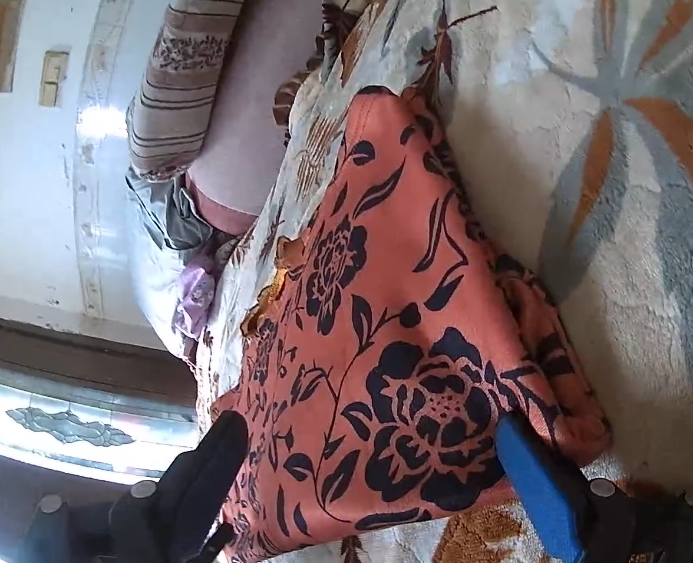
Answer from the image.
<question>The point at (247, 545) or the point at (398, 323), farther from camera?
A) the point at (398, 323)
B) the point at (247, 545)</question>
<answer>B</answer>
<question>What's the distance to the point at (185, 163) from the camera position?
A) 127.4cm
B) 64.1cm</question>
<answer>B</answer>
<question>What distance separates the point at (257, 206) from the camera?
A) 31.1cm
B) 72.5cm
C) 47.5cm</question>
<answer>B</answer>
